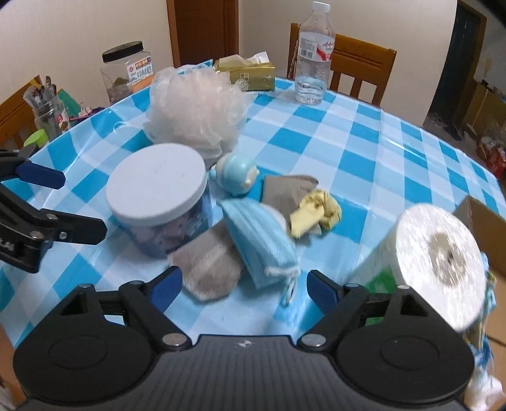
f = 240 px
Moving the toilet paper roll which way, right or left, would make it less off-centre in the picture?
left

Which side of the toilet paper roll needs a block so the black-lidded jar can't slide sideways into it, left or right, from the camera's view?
left

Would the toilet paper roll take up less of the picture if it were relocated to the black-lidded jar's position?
yes

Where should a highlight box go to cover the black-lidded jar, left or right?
left

